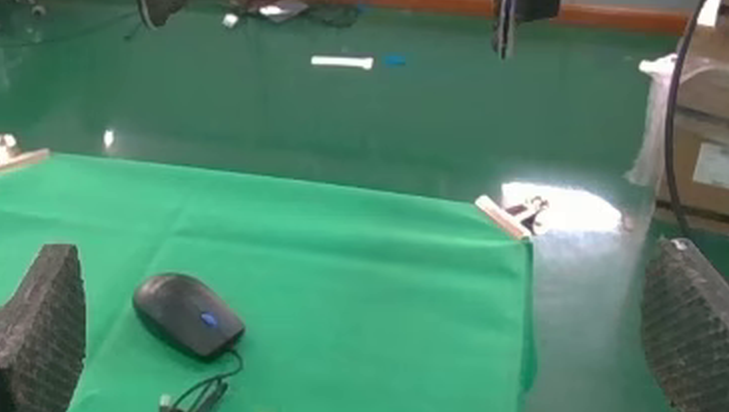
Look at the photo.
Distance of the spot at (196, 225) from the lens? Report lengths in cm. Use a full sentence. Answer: The camera is separated from the spot at (196, 225) by 86 cm.
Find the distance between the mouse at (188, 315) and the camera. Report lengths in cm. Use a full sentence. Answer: The estimated depth of the mouse at (188, 315) from the camera is 71 cm.
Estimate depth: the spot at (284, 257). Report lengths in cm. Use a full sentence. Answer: The distance between the camera and the spot at (284, 257) comes out to 82 cm.
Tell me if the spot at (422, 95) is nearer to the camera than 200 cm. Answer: no
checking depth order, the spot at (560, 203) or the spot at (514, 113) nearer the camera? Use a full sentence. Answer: Comparing the spot at (560, 203) with the spot at (514, 113), the nearer to the camera is the spot at (560, 203).
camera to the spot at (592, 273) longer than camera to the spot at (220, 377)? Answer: yes
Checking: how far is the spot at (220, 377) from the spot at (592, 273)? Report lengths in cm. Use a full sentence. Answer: distance from the spot at (220, 377) to the spot at (592, 273) is roughly 141 cm
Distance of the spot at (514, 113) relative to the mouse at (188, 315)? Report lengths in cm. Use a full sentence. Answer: Measured point to point, the mouse at (188, 315) and the spot at (514, 113) are 197 cm apart.
